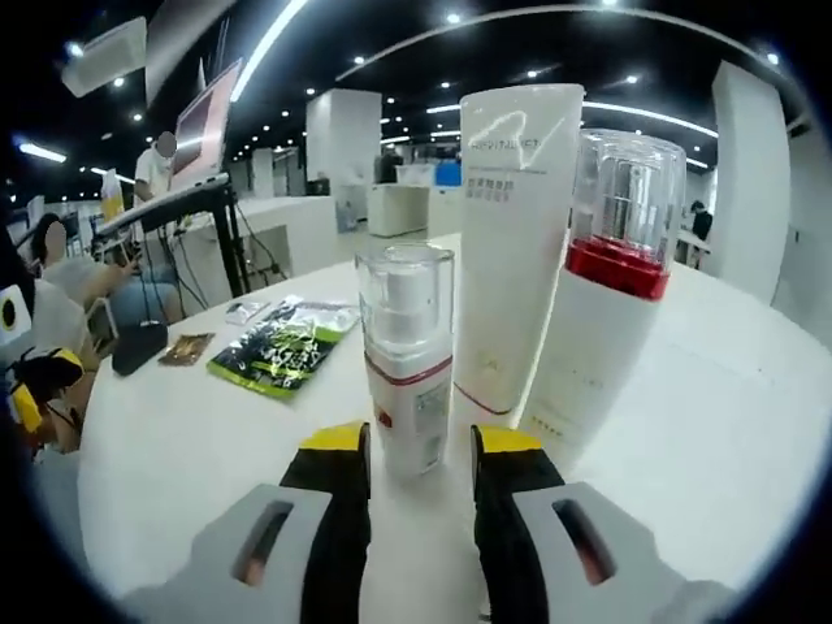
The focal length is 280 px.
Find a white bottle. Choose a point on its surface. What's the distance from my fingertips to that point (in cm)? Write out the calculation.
Where the fingertips would meet: pixel (444, 417), depth ≈ 12.8 cm
White bottle: pixel (406, 280), depth ≈ 8.3 cm
Ahead = object depth - fingertip depth = 8.3 - 12.8 = -4.5 cm
Right of the fingertips ≈ -1.6 cm
Down from the fingertips ≈ -6.3 cm
Total distance = √(ahead² + right² + down²) = √((-4.5)² + (-1.6)² + (-6.3)²) = 7.9 cm
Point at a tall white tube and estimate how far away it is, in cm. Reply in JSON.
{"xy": [521, 130], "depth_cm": 8.4}
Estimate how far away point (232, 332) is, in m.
0.27
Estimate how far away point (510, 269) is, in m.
0.11
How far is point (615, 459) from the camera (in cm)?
12.7
